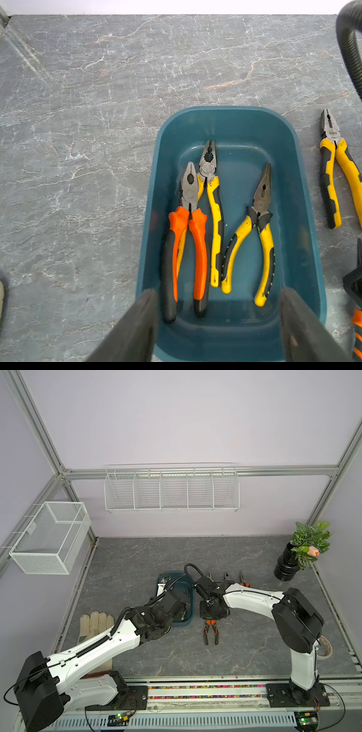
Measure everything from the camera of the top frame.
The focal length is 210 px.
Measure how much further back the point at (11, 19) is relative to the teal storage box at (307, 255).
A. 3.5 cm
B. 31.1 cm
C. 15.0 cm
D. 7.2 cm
B.

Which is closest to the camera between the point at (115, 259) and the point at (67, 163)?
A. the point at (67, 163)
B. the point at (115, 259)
B.

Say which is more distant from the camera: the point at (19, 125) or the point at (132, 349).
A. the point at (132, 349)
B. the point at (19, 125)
B.

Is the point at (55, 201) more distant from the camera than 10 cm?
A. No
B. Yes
B.

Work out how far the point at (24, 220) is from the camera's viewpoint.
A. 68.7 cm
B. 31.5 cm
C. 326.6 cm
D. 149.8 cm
B.

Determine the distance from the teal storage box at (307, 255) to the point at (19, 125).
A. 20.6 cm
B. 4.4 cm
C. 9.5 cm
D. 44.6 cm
D.

